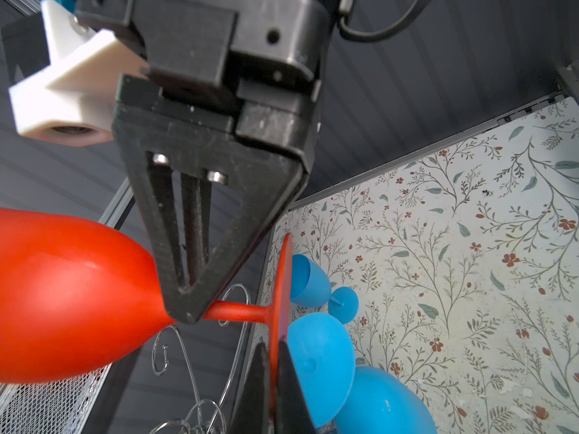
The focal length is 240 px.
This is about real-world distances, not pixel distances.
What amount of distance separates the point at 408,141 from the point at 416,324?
41.6cm

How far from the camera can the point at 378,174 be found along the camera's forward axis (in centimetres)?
65.8

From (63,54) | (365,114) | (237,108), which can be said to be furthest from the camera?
(365,114)

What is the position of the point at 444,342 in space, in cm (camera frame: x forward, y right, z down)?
(39.9, 23.9, 18.2)

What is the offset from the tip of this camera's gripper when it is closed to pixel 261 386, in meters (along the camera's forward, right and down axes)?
(-0.024, 0.000, -0.005)

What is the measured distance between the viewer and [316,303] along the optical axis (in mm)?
452

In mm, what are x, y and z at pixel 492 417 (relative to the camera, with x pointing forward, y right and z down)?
(331, 256, 239)

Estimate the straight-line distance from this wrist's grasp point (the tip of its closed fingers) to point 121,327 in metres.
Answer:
0.067

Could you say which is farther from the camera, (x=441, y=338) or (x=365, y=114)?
(x=365, y=114)

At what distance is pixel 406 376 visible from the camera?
1.344 feet

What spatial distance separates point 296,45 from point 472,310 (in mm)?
471

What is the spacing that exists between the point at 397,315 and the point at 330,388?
1.145 feet

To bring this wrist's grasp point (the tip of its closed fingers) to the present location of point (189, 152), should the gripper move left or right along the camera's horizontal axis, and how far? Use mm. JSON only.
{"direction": "left", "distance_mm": 25}

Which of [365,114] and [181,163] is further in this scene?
[365,114]

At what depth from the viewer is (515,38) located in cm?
44.9

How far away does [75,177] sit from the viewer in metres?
0.487

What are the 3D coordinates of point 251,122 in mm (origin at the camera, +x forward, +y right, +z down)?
(67, -11, -25)

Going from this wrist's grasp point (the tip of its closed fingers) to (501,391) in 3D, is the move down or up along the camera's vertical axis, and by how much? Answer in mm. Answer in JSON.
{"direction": "down", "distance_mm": 160}

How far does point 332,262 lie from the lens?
24.30 inches

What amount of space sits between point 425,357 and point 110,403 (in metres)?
0.586

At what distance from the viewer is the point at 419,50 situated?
1.567 ft

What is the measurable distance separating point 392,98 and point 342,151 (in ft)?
0.574

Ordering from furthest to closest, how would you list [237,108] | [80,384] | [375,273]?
1. [375,273]
2. [80,384]
3. [237,108]

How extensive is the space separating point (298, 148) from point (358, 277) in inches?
20.62

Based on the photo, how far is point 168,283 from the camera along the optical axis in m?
0.097

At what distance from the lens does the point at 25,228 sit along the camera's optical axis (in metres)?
0.096

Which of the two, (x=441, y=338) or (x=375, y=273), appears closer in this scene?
(x=441, y=338)
